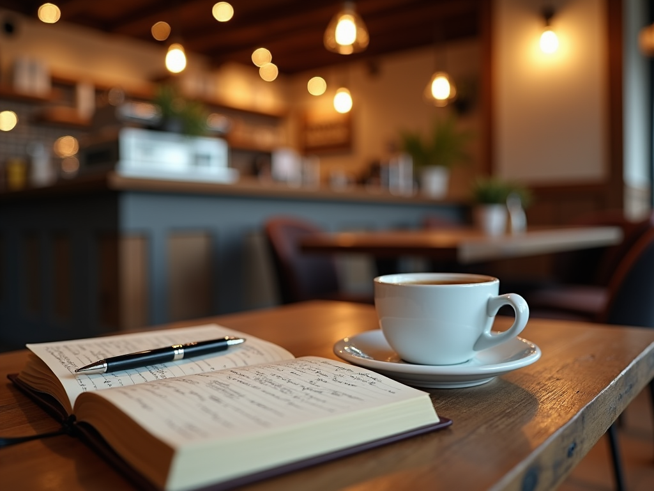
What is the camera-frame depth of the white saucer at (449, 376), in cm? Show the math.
Edge pixels: (333, 349), (536, 360)
True span across the view ~ 20.3 cm
Span in pixels = sqrt((536 - 333)**2 + (360 - 349)**2) = 203 px
Focal length ~ 580 px
Depth = focal length * true span / span in pixels = 580 * 20.3 / 203 = 58.0 cm
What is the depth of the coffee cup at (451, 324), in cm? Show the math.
Edge pixels: (377, 316), (528, 316)
True span across the view ~ 15.2 cm
Span in pixels = 528 - 377 = 151 px
Depth = focal length * true span / span in pixels = 580 * 15.2 / 151 = 58.4 cm
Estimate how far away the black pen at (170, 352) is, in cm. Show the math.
Edge pixels: (75, 372), (245, 340)
True span across the view ~ 17.5 cm
Span in pixels = sqrt((245 - 75)**2 + (372 - 340)**2) = 173 px
Depth = focal length * true span / span in pixels = 580 * 17.5 / 173 = 58.7 cm
